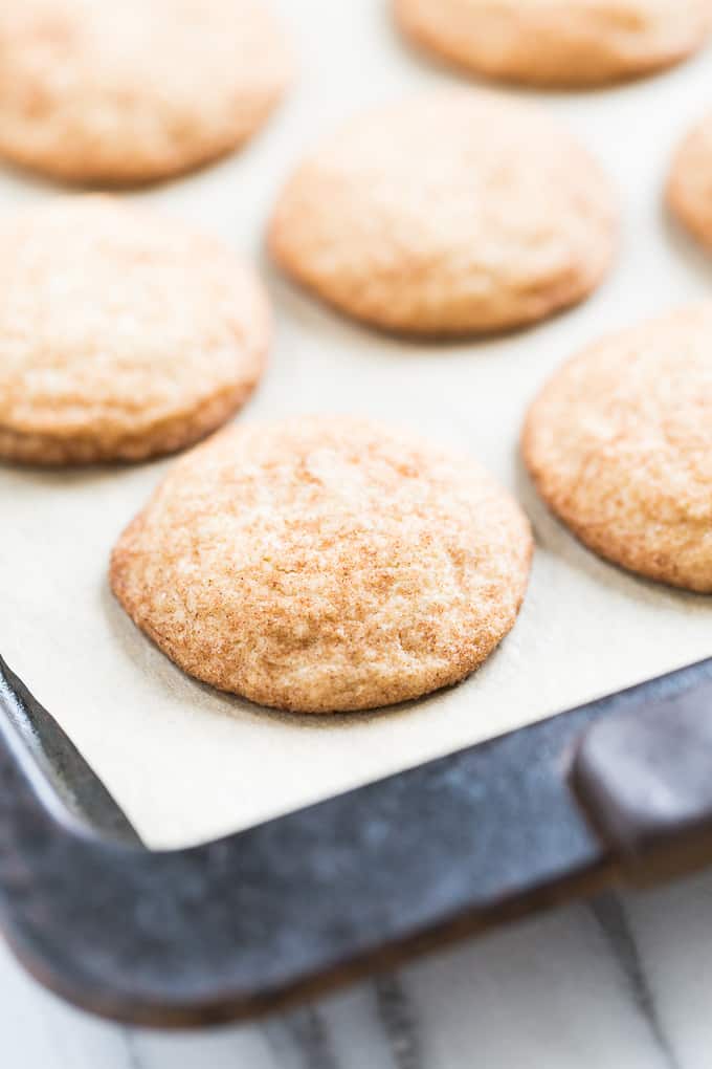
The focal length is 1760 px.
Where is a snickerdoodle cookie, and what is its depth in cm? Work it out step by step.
Location: (326, 565)
Opposite edges: (111, 562), (528, 565)
Apparent size = sqrt((528 - 111)^2 + (565 - 562)^2) = 417 px
True size: about 7.4 cm
Distance from the camera = focal length * true size / apparent size = 1760 * 7.4 / 417 = 31.2 cm
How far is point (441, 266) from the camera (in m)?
0.374
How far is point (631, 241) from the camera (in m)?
0.398
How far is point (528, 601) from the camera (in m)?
0.327
